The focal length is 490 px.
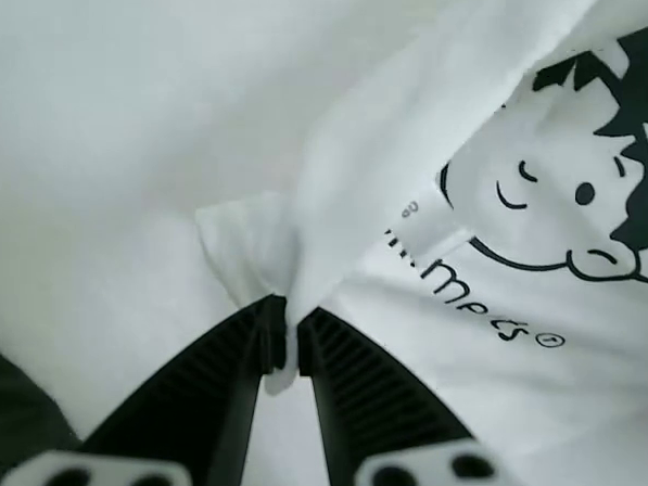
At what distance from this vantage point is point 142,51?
204mm

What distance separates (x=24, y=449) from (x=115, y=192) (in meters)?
0.142

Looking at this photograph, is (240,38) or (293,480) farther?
(293,480)

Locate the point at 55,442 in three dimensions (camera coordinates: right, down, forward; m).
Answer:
(-0.139, 0.103, 0.252)

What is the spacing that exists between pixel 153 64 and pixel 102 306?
0.385 ft

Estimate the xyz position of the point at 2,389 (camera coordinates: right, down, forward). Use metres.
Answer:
(-0.160, 0.073, 0.241)

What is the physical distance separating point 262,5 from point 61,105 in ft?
0.321

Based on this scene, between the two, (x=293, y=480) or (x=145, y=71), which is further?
(x=293, y=480)

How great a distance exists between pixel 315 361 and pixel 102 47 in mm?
178

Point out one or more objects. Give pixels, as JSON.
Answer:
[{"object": "white shirt", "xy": [488, 340]}]

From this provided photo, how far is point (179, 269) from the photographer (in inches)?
9.10

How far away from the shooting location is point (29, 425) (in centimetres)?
24.8

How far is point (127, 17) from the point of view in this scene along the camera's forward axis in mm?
201

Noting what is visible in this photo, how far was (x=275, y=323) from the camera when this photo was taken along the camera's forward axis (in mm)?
106

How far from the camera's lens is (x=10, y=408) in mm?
244

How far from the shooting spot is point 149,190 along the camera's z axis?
0.725ft

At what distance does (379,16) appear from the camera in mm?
195

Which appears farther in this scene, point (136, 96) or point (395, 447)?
point (136, 96)
